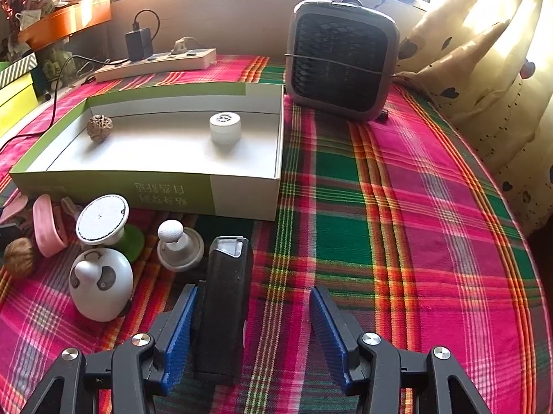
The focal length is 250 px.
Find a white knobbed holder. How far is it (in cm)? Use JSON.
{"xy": [179, 249], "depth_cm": 12.2}
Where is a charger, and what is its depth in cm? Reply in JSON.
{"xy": [139, 44], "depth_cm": 35.0}
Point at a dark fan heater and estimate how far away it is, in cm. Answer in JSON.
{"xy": [341, 59], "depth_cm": 19.8}
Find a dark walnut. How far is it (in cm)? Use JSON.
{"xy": [99, 127], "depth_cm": 20.2}
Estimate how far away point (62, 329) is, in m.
0.106
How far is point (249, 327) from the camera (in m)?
0.117
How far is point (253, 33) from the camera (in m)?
0.444
